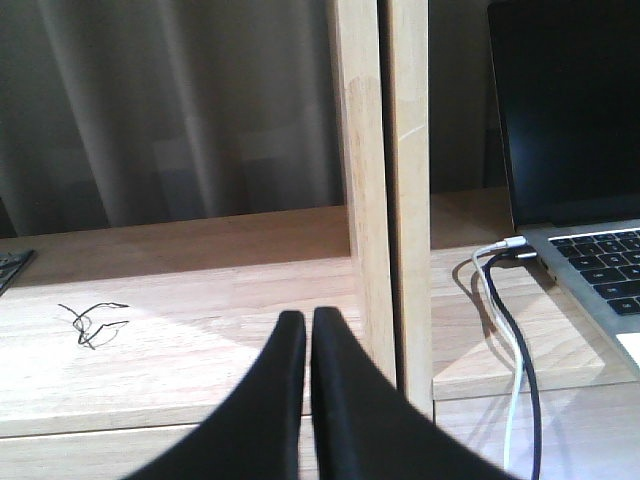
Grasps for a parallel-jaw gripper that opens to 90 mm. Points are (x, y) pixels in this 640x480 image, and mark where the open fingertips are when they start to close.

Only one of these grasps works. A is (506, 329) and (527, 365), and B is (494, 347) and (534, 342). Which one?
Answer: B

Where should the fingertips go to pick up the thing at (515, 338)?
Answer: [[479, 351], [553, 342]]

